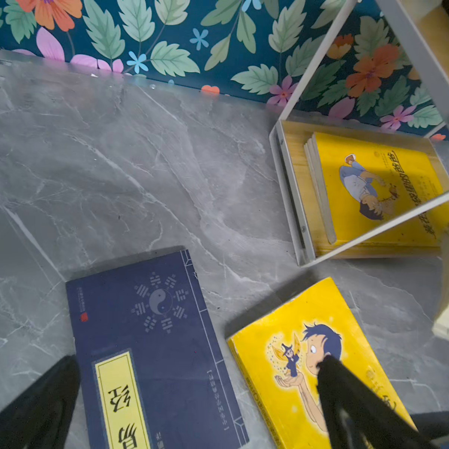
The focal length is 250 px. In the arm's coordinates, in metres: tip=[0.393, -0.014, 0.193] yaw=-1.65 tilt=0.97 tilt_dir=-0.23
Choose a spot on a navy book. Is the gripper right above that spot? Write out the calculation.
Navy book: pixel (159, 396)
Where the gripper would land: (160, 372)
Gap right in the image ≈ -0.001 m
Gap up in the image ≈ -0.018 m
Image right, in the arm's axes = (cos(yaw), sin(yaw)) = (cos(-1.65), sin(-1.65)) = (-0.079, -0.997)
Image up, in the arm's axes = (-sin(yaw), cos(yaw)) = (0.997, -0.079)
Move = gap right · image right + gap up · image up = -0.001 · (-0.079, -0.997) + (-0.018) · (0.997, -0.079) = (-0.018, 0.002) m
New position = tip + move = (0.393, -0.014) + (-0.018, 0.002) = (0.375, -0.012) m
Length of the move = √((-0.018)² + 0.002²) = 0.018 m
Lined up (within 0.02 m)? 0.018 < 0.02, so yes
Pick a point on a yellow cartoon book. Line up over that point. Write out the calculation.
Yellow cartoon book: pixel (281, 347)
Where the gripper would land: (160, 372)
Gap right in the image ≈ 0.126 m
Gap up in the image ≈ 0.021 m
Image right, in the arm's axes = (cos(yaw), sin(yaw)) = (cos(-1.65), sin(-1.65)) = (-0.079, -0.997)
Image up, in the arm's axes = (-sin(yaw), cos(yaw)) = (0.997, -0.079)
Move = gap right · image right + gap up · image up = 0.126 · (-0.079, -0.997) + 0.021 · (0.997, -0.079) = (0.011, -0.127) m
New position = tip + move = (0.393, -0.014) + (0.011, -0.127) = (0.404, -0.141) m
Length of the move = √(0.011² + (-0.127)²) = 0.127 m
Lined up already (within 0.02 m)? 0.127 ≥ 0.02, so no
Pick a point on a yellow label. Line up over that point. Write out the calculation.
Yellow label: pixel (119, 393)
Where the gripper would land: (160, 372)
Gap right in the image ≈ -0.035 m
Gap up in the image ≈ -0.015 m
Image right, in the arm's axes = (cos(yaw), sin(yaw)) = (cos(-1.65), sin(-1.65)) = (-0.079, -0.997)
Image up, in the arm's axes = (-sin(yaw), cos(yaw)) = (0.997, -0.079)
Move = gap right · image right + gap up · image up = -0.035 · (-0.079, -0.997) + (-0.015) · (0.997, -0.079) = (-0.012, 0.036) m
New position = tip + move = (0.393, -0.014) + (-0.012, 0.036) = (0.381, 0.022) m
Length of the move = √((-0.012)² + 0.036²) = 0.038 m
Lined up already (within 0.02 m)? 0.038 ≥ 0.02, so no
